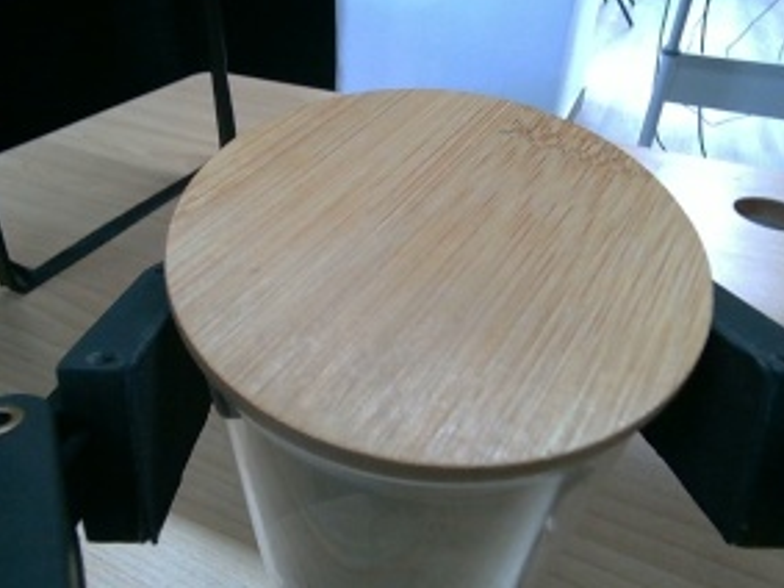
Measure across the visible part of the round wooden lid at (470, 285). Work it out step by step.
Actual size ≈ 5.8 cm
Opposite edges: (170, 285), (710, 285)
Size in pixels = 710 − 170 = 540 px
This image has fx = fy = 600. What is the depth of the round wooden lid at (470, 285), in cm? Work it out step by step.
Distance = focal length × actual size ÷ size in pixels = 600 × 5.8 ÷ 540 = 6.4 cm
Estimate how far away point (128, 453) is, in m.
0.07
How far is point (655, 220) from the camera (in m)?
0.07
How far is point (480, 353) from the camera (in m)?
0.06
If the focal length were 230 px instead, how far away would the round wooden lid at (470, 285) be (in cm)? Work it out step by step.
Distance = focal length × actual size ÷ size in pixels = 230 × 5.8 ÷ 540 = 2.5 cm
